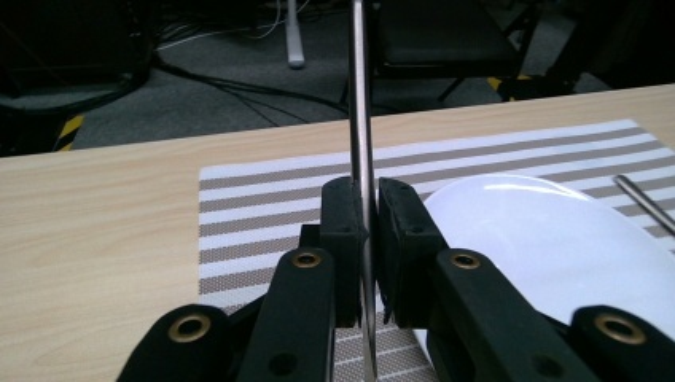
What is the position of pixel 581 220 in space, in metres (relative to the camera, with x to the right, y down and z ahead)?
(0.190, 0.023, 0.263)

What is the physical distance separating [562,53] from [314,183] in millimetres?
1439

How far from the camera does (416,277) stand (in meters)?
0.079

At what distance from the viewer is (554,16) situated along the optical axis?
205.5cm

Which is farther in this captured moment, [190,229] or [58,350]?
[190,229]

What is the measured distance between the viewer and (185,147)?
0.312 metres

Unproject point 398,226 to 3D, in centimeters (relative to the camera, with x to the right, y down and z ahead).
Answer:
(1.5, 0.9, 8.0)

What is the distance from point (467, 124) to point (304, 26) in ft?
5.620

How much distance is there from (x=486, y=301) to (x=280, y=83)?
1509mm

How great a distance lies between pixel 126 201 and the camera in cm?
26.9

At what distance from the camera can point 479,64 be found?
88.6 centimetres

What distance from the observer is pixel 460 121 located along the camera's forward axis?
357 millimetres

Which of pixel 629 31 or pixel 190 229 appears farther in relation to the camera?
pixel 629 31

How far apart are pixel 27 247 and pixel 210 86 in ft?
4.369

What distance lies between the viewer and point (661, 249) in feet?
0.791

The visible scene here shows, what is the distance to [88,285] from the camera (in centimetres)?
22.3

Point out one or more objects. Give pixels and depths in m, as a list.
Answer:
- plate [542,239]: 0.257 m
- knife [360,96]: 0.113 m

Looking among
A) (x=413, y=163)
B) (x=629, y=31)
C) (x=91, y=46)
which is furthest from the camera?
(x=91, y=46)
